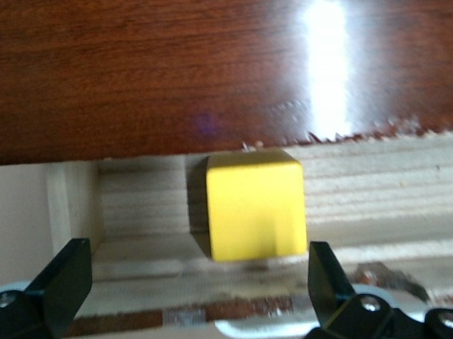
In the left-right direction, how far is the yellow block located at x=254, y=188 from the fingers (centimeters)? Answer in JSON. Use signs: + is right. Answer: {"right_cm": 2.5}
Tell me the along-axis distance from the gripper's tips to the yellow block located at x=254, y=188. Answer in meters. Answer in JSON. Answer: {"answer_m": 0.031}
